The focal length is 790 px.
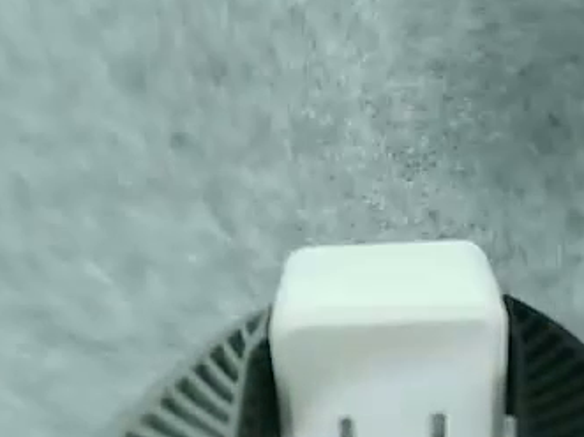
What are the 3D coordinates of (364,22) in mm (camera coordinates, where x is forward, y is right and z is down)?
(215, 20, -54)

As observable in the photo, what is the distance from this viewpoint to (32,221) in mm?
246

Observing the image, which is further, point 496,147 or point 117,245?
point 117,245

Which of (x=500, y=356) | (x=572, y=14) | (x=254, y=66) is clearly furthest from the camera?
(x=254, y=66)

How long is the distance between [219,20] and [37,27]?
0.052 metres

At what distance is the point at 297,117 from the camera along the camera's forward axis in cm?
22.3

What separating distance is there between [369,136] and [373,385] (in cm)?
11.9

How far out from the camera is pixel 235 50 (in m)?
0.224

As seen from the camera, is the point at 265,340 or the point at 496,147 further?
the point at 496,147

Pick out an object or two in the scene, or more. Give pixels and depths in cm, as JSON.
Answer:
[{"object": "grey worktop", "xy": [577, 30], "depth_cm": 20.2}, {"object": "white socket block", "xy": [387, 363], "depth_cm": 10.8}]

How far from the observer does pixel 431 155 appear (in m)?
0.216

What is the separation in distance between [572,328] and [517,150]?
0.052m

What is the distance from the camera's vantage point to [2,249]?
0.818ft

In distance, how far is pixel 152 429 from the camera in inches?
3.92

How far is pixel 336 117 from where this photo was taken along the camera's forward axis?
0.221 m

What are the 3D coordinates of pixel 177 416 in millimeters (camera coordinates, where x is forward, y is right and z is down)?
(101, -14, 24)

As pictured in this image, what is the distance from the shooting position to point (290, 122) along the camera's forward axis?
0.224 m

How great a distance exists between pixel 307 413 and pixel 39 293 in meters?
0.156
